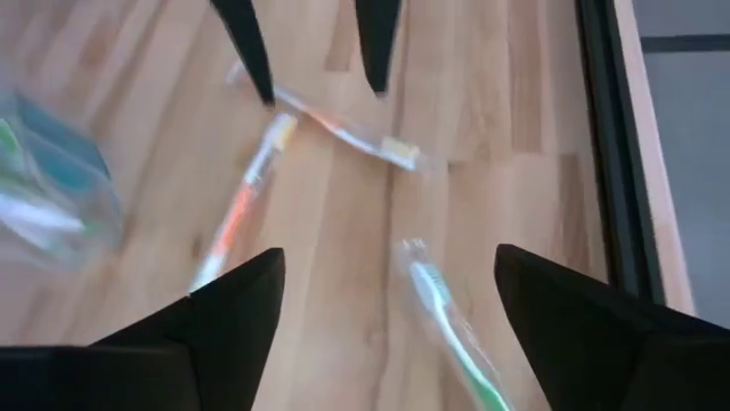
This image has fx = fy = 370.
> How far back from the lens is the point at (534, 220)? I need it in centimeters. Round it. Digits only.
24
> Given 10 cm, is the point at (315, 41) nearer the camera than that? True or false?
false
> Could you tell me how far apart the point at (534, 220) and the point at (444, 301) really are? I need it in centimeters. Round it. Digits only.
8
